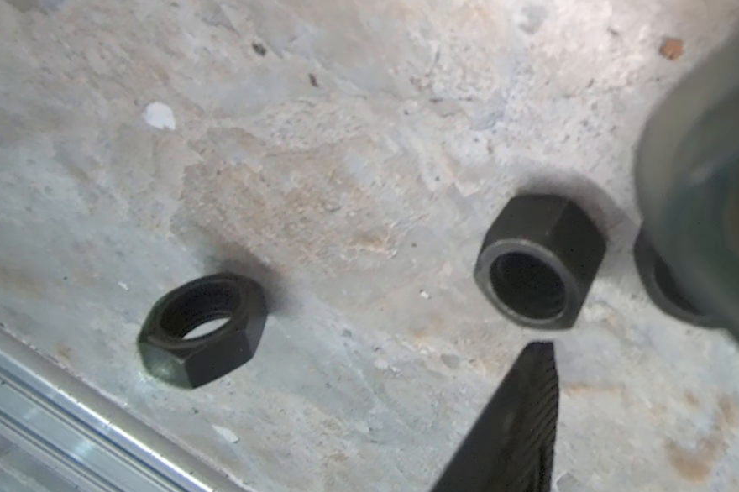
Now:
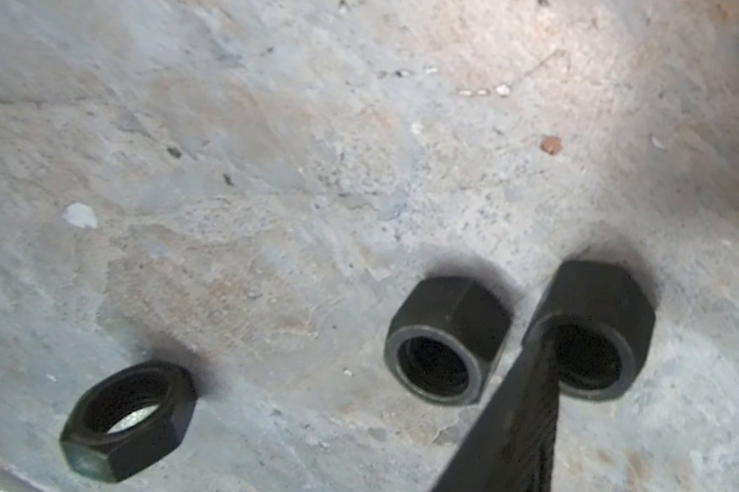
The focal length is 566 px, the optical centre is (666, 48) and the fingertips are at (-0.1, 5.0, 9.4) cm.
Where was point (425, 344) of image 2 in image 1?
[520, 261]
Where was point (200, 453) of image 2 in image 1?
[266, 371]
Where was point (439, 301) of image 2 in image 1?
[537, 217]
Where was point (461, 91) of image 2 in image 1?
out of view
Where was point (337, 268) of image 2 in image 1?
[422, 181]
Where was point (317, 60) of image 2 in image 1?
out of view
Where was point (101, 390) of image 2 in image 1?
[176, 297]
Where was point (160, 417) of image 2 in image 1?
[233, 329]
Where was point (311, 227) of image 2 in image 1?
[398, 135]
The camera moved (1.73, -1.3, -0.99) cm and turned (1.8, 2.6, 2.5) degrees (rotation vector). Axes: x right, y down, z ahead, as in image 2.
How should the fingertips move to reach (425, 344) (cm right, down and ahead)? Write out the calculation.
In image 1: (520, 261)
Lens distortion: small
Without the rotation = (520, 261) rotated by (-1.8, -2.6, -2.5) degrees = (500, 291)
Parallax in x = 500 − 425 = 75 px
Pixels from centre = 500 − 666 = -166 px
Depth = (focal length × move right − pixels from centre × move ahead) ÷ parallax = (566 × 1.73 − (-166) × (-0.99)) ÷ 75 = (979.18 − 164.34) ÷ 75 = 814.84 ÷ 75 = 10.9 cm
Right of the camera ≈ -4.6 cm
Down from the camera ≈ 5.3 cm
From the fingertips = (right, down, depth) − fingertips = (-4.6, 5.3, 10.9) − (-0.1, 5.0, 9.4) = (-4.5, 0.3, 1.5) cm
Between the fingers? maybe
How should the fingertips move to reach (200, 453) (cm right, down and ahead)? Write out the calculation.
In image 1: (266, 371)
Lens distortion: small
Without the rotation = (266, 371) rotated by (-1.8, -2.6, -2.5) degrees = (234, 425)
Parallax in x = 234 − 200 = 34 px
Pixels from centre = 234 − 666 = -432 px
Depth = (focal length × move right − pixels from centre × move ahead) ÷ parallax = (566 × 1.73 − (-432) × (-0.99)) ÷ 34 = (979.18 − 427.68) ÷ 34 = 551.5 ÷ 34 = 16.2 cm
Right of the camera ≈ -13.4 cm
Down from the camera ≈ 10.8 cm
From the fingertips = (right, down, depth) − fingertips = (-13.4, 10.8, 16.2) − (-0.1, 5.0, 9.4) = (-13.3, 5.8, 6.8) cm
Between the fingers? no
